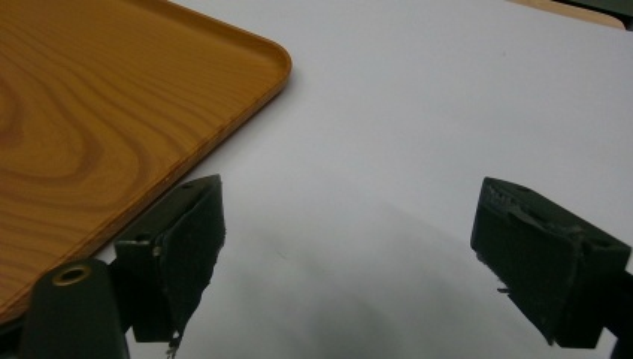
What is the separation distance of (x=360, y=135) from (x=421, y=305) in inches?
3.91

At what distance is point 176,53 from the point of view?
22.9 cm

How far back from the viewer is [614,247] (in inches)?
2.39

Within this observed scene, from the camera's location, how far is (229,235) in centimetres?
14.6

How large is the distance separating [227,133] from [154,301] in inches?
4.87

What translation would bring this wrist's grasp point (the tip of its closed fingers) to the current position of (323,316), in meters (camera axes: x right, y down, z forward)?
(-0.006, 0.047, 0.014)

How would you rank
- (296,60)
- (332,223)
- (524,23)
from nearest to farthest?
(332,223) → (296,60) → (524,23)

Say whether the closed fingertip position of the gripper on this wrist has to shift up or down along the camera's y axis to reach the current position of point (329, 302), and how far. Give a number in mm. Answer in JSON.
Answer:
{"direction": "down", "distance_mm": 43}

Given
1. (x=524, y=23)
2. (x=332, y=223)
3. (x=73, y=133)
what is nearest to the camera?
(x=332, y=223)

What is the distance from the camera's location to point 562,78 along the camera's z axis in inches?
9.67

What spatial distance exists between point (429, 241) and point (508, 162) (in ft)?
0.257

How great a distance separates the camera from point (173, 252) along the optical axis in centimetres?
6.7

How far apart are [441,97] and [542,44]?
5.38 inches

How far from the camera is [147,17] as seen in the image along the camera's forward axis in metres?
0.256

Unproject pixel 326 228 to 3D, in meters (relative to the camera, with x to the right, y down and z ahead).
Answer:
(0.005, 0.023, 0.151)

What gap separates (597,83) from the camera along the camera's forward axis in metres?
0.245

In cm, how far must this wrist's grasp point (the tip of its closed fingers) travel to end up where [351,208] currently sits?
4.8

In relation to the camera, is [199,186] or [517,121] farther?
[517,121]

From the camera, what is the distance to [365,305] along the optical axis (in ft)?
0.427

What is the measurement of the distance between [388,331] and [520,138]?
5.91 inches

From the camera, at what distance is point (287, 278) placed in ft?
0.443

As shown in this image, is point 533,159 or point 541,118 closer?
point 533,159

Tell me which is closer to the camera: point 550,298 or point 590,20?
point 550,298

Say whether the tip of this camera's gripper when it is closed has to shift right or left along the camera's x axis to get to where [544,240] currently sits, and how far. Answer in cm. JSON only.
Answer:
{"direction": "right", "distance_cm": 4.0}

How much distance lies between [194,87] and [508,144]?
7.79 inches

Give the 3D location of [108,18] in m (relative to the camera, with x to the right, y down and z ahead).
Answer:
(-0.163, -0.126, 0.252)

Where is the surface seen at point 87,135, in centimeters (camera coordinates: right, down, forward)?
(-12.5, -2.4, 17.6)
